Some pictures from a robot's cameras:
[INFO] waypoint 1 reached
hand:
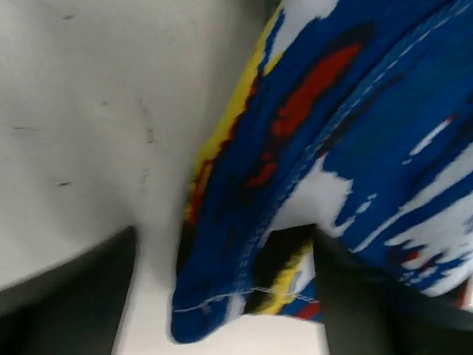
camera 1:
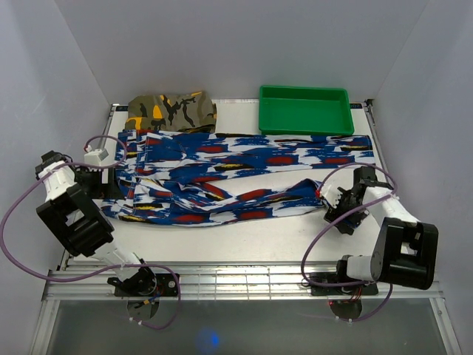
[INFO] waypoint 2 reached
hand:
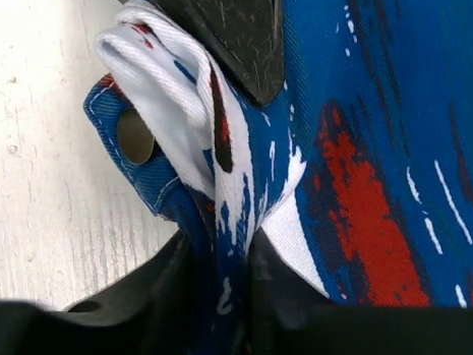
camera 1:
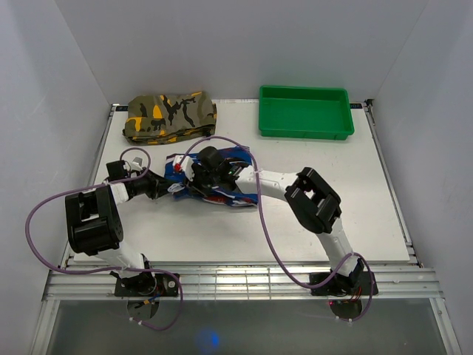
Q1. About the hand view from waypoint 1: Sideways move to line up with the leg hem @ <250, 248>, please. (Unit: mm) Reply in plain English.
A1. About 11 millimeters to the right, I think.

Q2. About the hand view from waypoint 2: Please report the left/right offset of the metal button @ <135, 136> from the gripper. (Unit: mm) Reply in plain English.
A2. Around 26 millimeters to the left.

